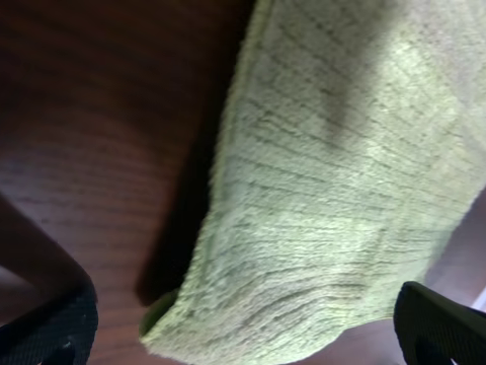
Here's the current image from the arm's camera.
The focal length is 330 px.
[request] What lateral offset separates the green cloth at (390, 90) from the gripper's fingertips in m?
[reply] right by 0.063
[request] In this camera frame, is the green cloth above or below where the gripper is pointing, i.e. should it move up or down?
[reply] up
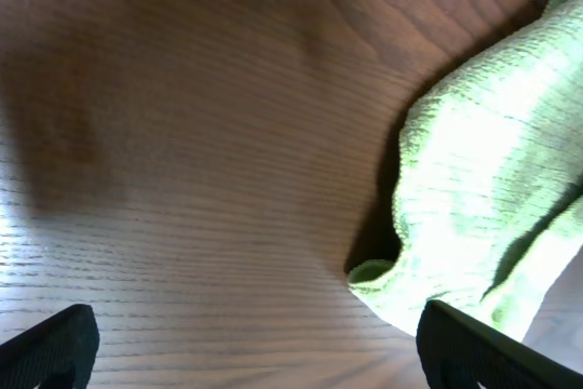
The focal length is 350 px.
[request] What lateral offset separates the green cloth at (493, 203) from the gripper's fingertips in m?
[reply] right by 0.168
